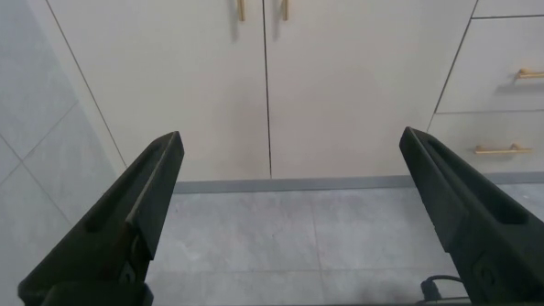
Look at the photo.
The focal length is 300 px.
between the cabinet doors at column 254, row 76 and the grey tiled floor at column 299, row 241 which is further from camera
The grey tiled floor is the farther one.

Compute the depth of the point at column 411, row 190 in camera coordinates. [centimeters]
99.7 cm, roughly.

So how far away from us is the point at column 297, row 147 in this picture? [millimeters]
It's 827 mm away.

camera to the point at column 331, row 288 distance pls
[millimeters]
761 mm or so.

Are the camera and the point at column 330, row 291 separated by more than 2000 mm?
No

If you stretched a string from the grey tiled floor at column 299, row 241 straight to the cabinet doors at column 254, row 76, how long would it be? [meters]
0.491 m or so.

